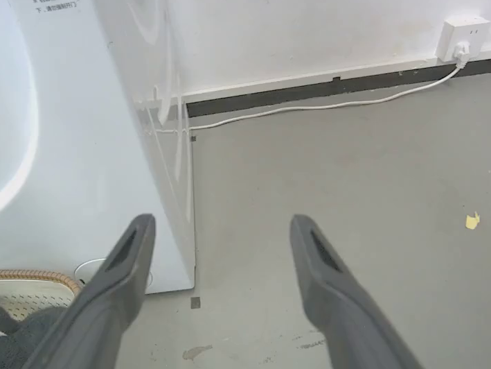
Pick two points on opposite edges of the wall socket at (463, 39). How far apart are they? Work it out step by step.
Actual size ≈ 10.4 cm
Edge pixels: (441, 33), (482, 45)
Size in the image = √((482 - 441)² + (45 - 33)²) = 43 px
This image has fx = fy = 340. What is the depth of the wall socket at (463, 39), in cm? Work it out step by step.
Distance = focal length × actual size / size in the image = 340 × 10.4 / 43 = 82.2 cm
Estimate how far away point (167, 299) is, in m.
0.57
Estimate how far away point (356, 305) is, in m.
0.08
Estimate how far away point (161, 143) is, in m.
0.42
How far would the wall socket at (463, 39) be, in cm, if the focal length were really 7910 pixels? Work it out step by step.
Distance = focal length × actual size / size in the image = 7910 × 10.4 / 43 = 1913.1 cm
